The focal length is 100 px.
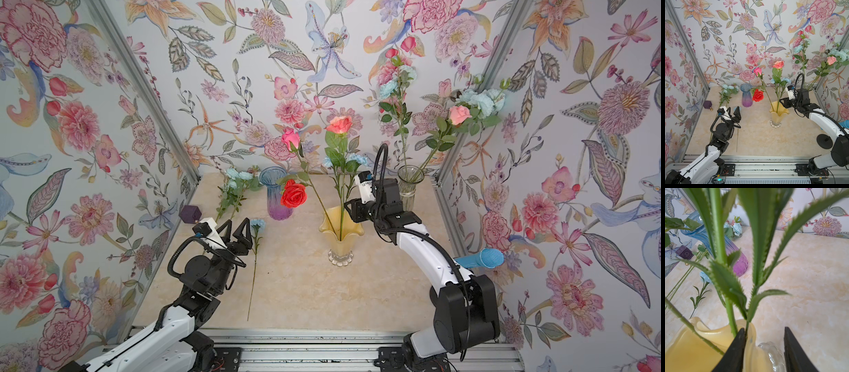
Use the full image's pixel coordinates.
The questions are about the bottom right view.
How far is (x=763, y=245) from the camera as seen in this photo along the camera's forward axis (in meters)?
0.061

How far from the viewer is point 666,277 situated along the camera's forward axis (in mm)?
612

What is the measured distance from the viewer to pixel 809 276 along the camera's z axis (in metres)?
0.323

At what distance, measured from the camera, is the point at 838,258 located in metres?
0.315

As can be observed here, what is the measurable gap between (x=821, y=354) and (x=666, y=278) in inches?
30.51

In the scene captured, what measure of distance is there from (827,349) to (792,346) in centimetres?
24.2

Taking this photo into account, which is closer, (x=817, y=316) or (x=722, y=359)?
(x=722, y=359)

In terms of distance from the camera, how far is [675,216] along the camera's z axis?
24.35 inches

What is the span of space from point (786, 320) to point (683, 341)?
0.244 metres

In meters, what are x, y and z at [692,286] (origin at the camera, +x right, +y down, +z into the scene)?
(-0.300, 0.028, 0.504)

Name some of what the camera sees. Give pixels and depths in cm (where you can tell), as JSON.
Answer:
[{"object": "thin green stem", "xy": [747, 326]}, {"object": "yellow vase", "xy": [708, 331], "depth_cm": 12.0}]

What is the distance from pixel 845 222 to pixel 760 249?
0.407 metres

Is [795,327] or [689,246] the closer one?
[795,327]

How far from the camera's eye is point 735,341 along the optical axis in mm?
84

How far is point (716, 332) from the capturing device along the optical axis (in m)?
0.116

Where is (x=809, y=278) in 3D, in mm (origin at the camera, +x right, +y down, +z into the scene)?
(172, -5, 321)

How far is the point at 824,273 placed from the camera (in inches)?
12.25

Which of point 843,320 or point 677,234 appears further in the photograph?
point 677,234
